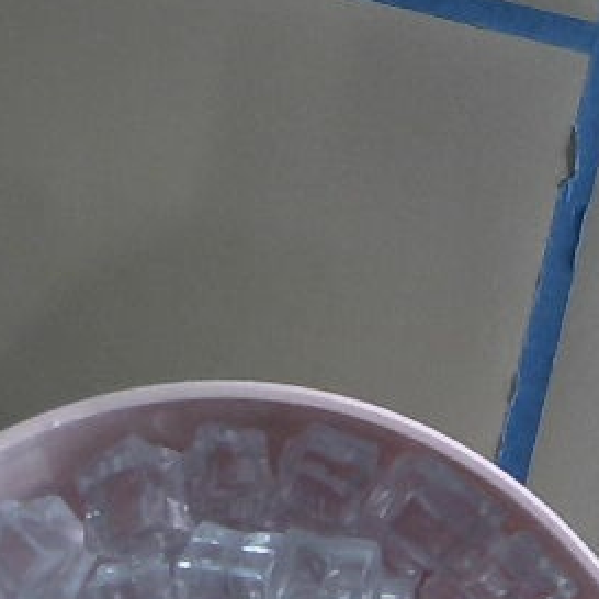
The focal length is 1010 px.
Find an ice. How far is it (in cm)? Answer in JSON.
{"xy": [132, 486], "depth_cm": 25.4}
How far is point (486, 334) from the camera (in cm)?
30.6
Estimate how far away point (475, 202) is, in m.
0.309
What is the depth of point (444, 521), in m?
0.237
